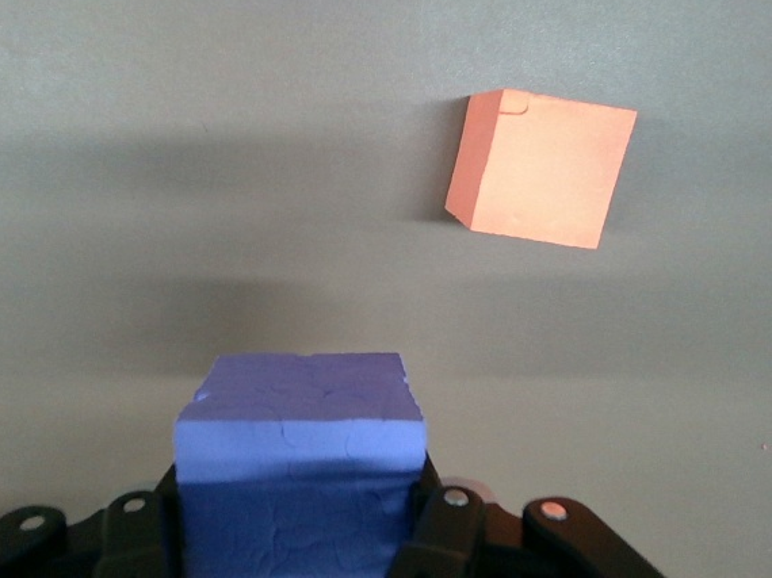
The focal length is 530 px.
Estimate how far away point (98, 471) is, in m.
0.344
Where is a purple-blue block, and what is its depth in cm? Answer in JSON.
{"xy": [301, 450], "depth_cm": 12.0}
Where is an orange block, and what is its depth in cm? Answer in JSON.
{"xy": [538, 161], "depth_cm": 22.6}
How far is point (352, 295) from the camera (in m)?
0.306
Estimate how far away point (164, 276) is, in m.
0.306
